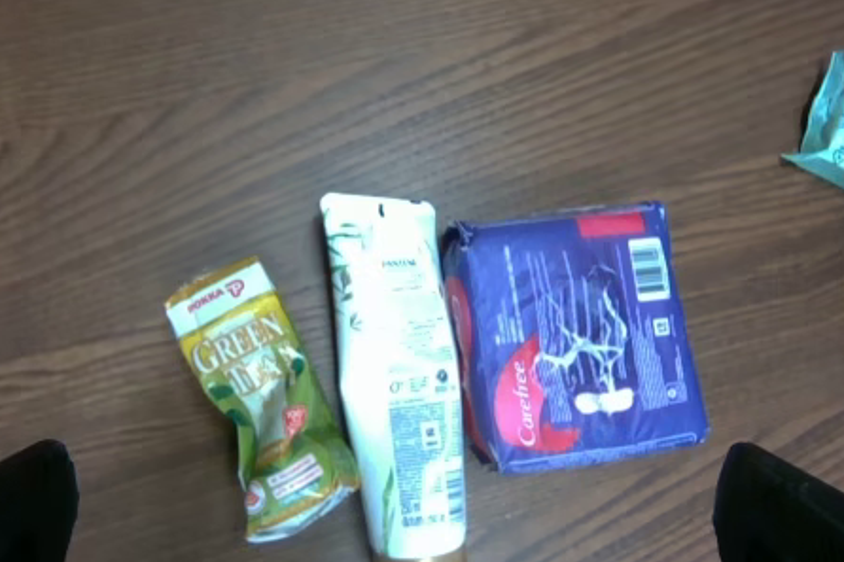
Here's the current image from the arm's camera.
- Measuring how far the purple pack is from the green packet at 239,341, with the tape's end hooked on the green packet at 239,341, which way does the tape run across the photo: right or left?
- right
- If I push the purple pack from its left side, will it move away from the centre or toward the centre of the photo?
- away from the centre
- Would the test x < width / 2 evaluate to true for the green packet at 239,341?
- yes
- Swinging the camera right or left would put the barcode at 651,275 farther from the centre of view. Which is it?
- left
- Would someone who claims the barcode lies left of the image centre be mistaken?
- yes
